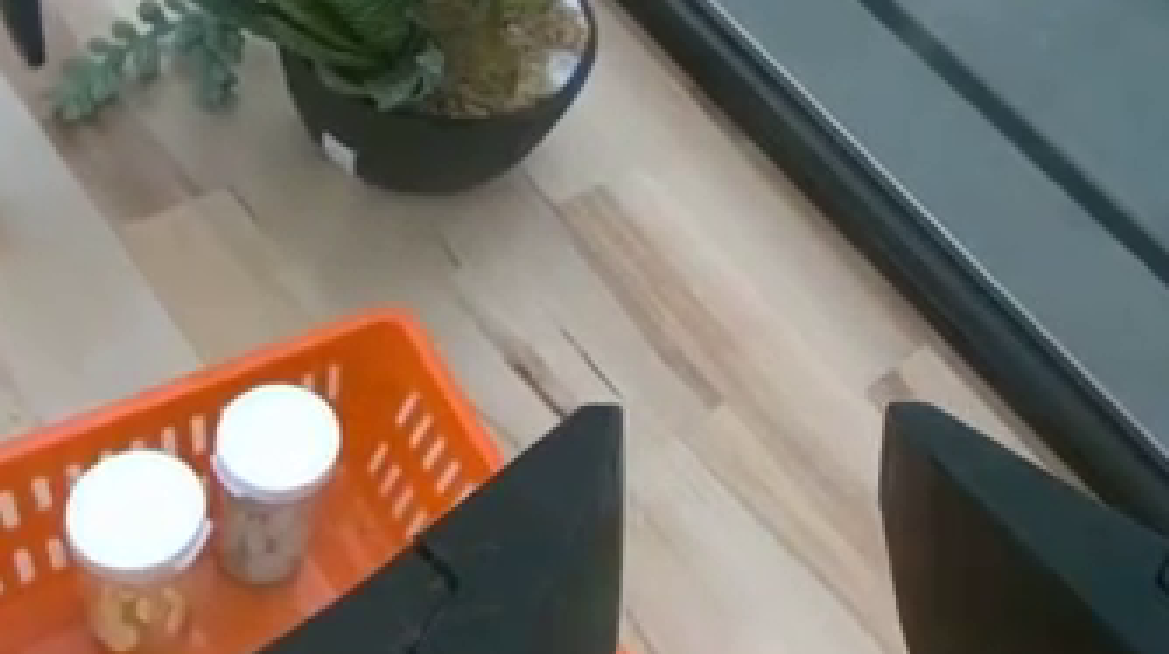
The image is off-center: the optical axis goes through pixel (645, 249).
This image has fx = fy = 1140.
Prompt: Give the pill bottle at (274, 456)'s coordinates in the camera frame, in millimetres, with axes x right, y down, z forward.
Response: (-81, 45, 247)

